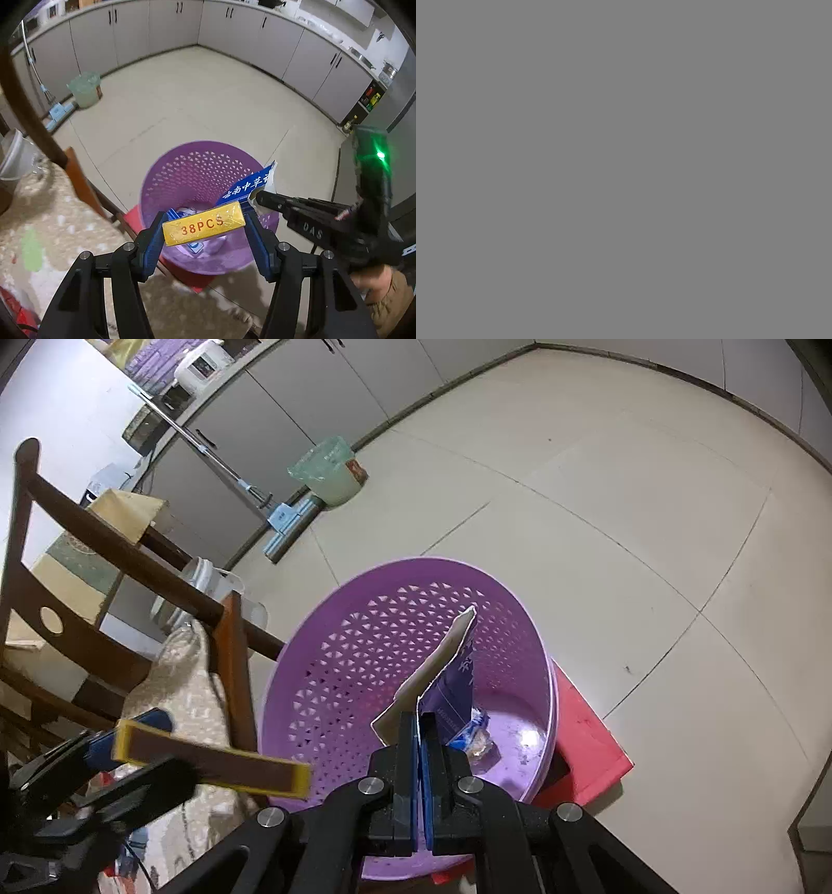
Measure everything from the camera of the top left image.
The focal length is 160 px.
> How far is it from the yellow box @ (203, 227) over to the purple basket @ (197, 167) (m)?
0.235 metres
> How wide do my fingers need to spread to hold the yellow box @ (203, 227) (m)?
0.017 metres
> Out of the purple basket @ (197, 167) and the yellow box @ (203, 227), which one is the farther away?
the purple basket
